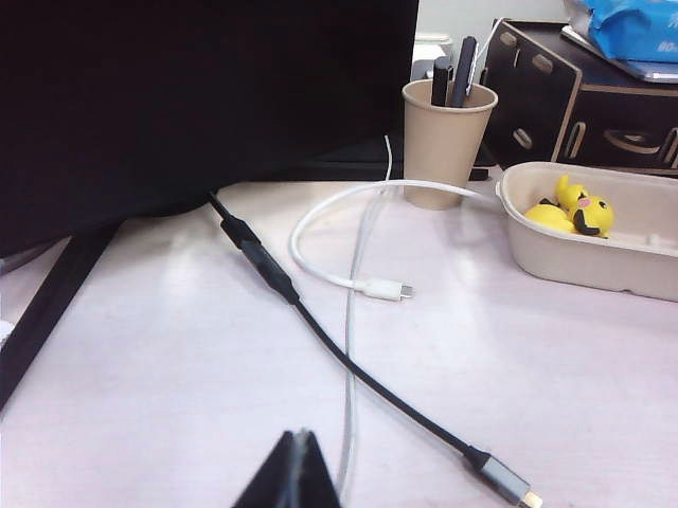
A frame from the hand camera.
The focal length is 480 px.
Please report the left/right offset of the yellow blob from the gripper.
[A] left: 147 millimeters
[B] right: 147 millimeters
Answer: B
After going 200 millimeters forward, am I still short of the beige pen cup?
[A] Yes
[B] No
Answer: A
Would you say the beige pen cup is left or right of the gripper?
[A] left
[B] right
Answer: B
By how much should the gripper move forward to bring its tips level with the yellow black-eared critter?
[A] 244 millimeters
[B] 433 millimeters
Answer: A
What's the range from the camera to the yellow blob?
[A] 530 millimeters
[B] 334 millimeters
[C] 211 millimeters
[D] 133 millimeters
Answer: B
